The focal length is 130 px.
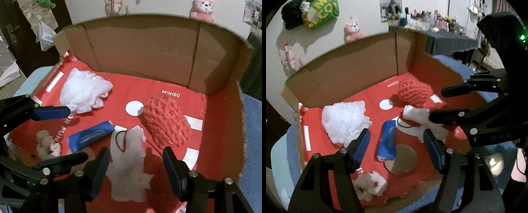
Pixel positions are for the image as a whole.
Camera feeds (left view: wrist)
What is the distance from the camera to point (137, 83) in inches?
10.17

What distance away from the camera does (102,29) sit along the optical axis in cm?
20.2

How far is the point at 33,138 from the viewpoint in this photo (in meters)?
0.199

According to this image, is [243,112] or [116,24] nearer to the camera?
[243,112]

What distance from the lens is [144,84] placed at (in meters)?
0.253

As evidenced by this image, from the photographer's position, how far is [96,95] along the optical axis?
0.202 metres

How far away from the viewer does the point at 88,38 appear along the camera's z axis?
0.755ft

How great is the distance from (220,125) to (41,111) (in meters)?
0.250

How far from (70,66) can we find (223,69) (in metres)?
0.324

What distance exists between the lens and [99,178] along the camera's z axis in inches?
3.14

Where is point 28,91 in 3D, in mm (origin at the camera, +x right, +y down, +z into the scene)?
(-392, -69, 364)

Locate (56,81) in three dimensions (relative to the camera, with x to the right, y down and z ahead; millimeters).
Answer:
(-175, -63, 257)

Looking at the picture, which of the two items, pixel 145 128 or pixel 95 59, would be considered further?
pixel 95 59

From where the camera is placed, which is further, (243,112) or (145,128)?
(145,128)

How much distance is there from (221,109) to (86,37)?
29.4 centimetres

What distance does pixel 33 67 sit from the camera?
94.7 cm

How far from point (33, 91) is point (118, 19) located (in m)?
0.219
